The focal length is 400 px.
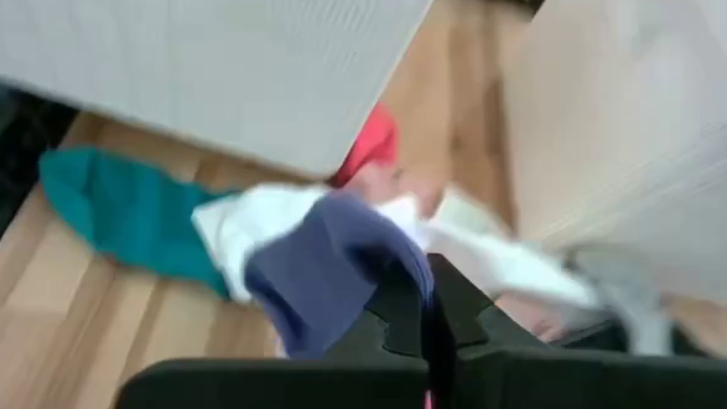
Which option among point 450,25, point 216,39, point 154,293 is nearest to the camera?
point 216,39

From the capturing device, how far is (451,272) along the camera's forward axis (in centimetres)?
9.3

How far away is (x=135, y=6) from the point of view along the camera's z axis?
7.82 inches

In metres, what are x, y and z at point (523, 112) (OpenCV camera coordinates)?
(0.165, -0.095, 0.411)

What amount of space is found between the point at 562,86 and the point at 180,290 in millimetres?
350

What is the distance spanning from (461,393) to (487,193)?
1.162ft

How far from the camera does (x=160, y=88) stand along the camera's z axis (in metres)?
0.241

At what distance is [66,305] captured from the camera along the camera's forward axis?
25.1 centimetres

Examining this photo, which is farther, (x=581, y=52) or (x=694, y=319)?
(x=694, y=319)

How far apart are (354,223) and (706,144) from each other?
217 mm

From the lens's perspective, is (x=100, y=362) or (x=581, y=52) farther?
(x=581, y=52)

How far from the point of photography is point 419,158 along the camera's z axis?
15.47 inches

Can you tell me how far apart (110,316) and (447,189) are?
280 mm

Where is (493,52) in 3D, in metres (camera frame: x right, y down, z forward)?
(0.167, -0.195, 0.512)

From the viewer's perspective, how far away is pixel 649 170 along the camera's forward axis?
0.243 meters

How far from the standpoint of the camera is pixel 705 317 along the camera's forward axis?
402 millimetres

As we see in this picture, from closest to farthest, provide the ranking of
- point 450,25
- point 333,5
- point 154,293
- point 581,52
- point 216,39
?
1. point 333,5
2. point 216,39
3. point 154,293
4. point 581,52
5. point 450,25

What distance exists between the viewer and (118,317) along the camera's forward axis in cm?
25.6

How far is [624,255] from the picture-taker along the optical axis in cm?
32.5

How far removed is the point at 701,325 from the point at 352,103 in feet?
1.393

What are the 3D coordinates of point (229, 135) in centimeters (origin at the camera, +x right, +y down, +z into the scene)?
(-8.8, -4.5, 26.6)

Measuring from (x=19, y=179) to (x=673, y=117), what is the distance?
0.408m

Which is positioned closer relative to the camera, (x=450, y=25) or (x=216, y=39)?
(x=216, y=39)
